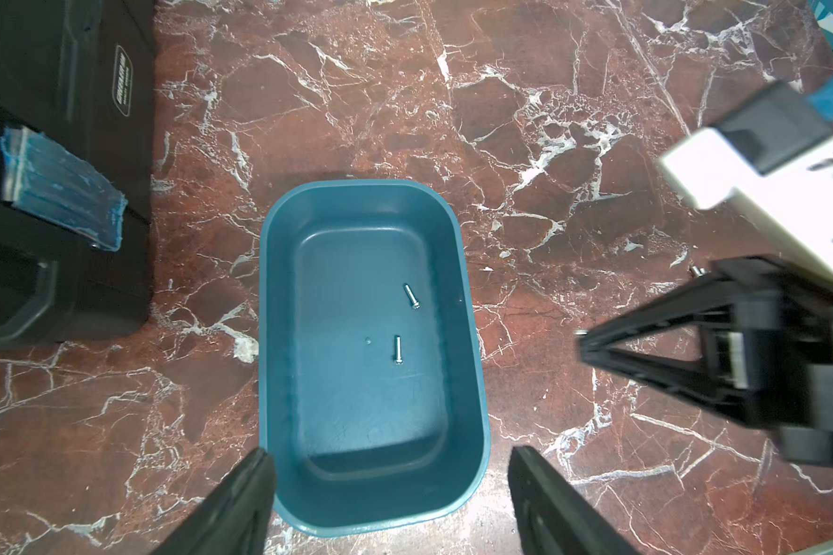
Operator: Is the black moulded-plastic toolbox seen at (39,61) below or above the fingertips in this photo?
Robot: Above
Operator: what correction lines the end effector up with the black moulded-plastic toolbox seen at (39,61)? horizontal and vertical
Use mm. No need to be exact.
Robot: Left 217mm and up 114mm
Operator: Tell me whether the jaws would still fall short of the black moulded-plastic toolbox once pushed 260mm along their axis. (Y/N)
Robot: N
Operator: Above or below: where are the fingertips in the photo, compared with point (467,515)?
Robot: Above
